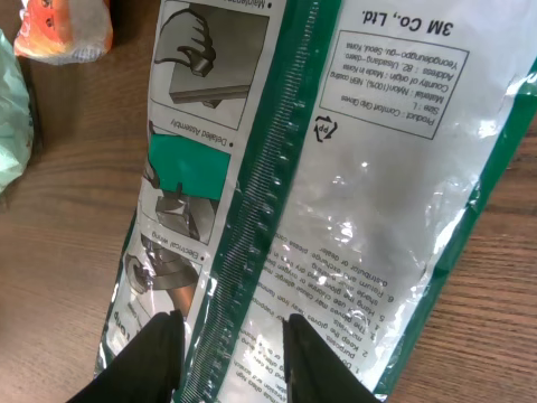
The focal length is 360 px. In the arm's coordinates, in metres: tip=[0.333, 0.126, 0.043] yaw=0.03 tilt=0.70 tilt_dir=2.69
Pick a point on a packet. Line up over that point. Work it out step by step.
Packet: at (64, 37)
Going straight down, the gripper lands at: (292, 289)
Error right in the image ~ -0.101 m
Error up in the image ~ 0.097 m
Image right, in the arm's axes = (cos(yaw), sin(yaw)) = (cos(0.03), sin(0.03)) = (1.000, 0.030)
Image up, in the arm's axes = (-sin(yaw), cos(yaw)) = (-0.030, 1.000)
Move = error right * image right + error up * image up = -0.101 * (1.000, 0.030) + 0.097 * (-0.030, 1.000) = (-0.104, 0.094) m
New position = tip + move = (0.333, 0.126) + (-0.104, 0.094) = (0.229, 0.220) m
Distance to move = sqrt((-0.104)**2 + 0.094**2) = 0.140 m
Already lined up (within 0.02 m)? 0.140 >= 0.02, so no
